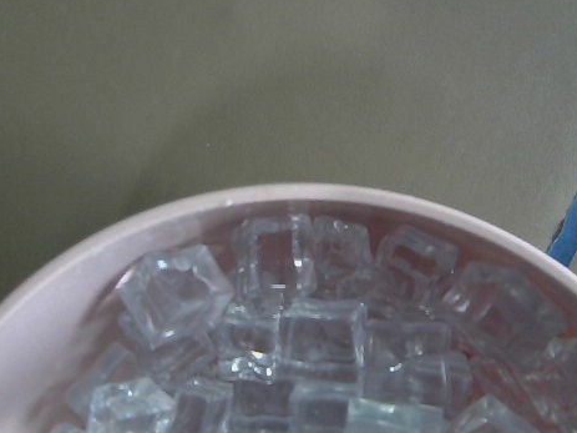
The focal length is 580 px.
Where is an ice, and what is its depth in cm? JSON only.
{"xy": [176, 293], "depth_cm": 17.2}
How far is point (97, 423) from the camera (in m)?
0.172
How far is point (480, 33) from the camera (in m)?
0.224
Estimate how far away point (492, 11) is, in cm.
22.4
